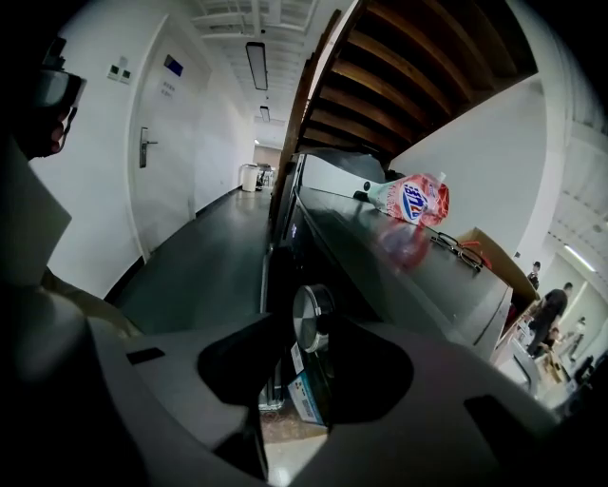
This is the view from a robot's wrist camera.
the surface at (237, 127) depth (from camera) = 268.8 centimeters.
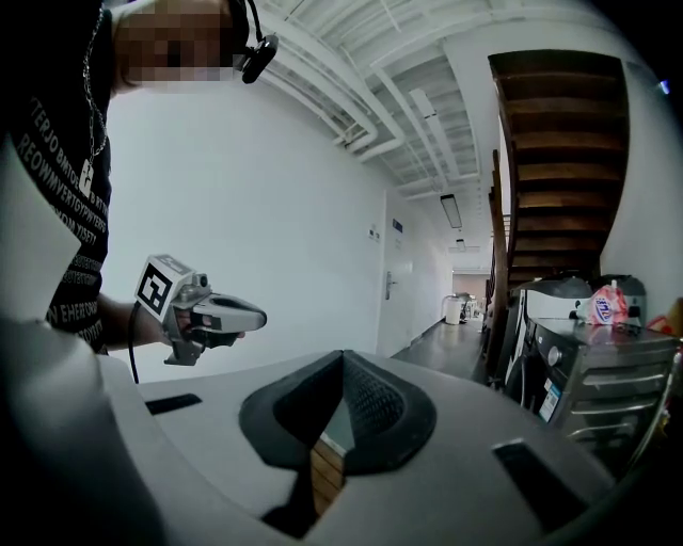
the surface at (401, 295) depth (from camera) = 214.9 centimeters.
